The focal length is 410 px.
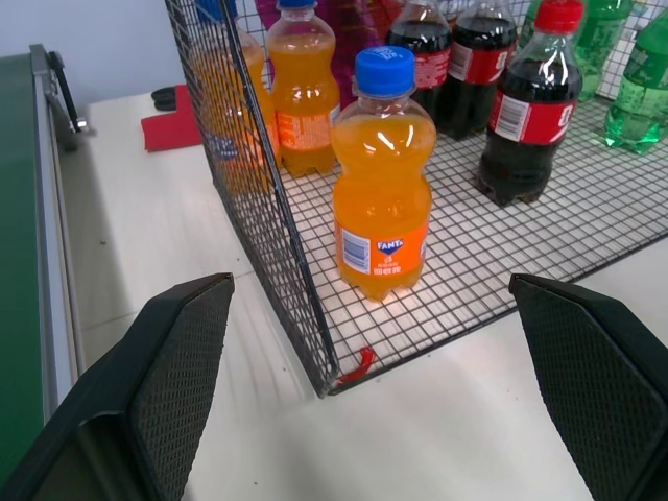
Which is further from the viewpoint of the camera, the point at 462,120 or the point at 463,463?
the point at 462,120

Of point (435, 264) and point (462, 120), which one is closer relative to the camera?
point (435, 264)

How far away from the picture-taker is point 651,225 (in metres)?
0.344

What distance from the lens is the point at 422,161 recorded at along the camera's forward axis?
0.227m

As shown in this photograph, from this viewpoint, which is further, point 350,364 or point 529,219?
point 529,219

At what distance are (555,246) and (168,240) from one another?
0.320 meters

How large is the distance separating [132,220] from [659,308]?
422mm

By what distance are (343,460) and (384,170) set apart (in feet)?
0.518

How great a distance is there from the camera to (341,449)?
223 millimetres

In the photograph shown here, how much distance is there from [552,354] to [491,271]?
0.240 meters

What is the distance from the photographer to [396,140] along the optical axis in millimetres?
216

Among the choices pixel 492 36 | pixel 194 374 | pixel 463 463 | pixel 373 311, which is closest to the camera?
pixel 194 374

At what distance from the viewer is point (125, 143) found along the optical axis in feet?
1.527

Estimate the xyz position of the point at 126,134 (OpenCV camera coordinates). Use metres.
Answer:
(-0.242, -0.139, 0.481)

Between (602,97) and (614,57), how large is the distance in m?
0.047

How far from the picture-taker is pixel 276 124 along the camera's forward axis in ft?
1.192

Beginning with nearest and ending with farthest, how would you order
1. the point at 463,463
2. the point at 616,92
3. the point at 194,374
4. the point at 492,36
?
the point at 194,374
the point at 463,463
the point at 492,36
the point at 616,92

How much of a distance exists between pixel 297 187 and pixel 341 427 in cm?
23.1

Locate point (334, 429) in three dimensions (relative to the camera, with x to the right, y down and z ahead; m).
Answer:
(0.001, 0.100, 0.230)

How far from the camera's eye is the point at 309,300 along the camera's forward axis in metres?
0.181

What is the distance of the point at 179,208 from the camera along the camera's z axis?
14.92 inches

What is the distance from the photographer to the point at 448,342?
0.881ft

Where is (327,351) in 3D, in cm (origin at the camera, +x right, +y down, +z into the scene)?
(-0.2, 4.4, 18.3)
